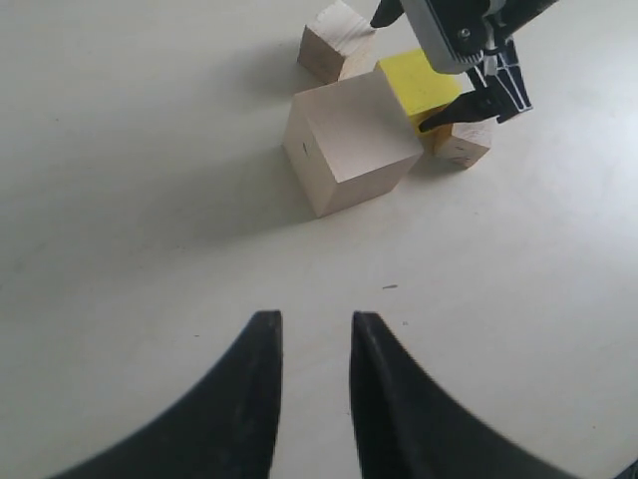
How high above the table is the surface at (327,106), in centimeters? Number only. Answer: 8.0
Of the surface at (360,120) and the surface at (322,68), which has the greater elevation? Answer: surface at (360,120)
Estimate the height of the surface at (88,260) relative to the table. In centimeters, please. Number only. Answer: 0.0
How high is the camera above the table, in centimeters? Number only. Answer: 39.7
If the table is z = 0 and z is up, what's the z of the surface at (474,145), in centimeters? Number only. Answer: 3.7
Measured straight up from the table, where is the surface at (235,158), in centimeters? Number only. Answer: 0.0
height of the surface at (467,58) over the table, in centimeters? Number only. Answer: 15.5
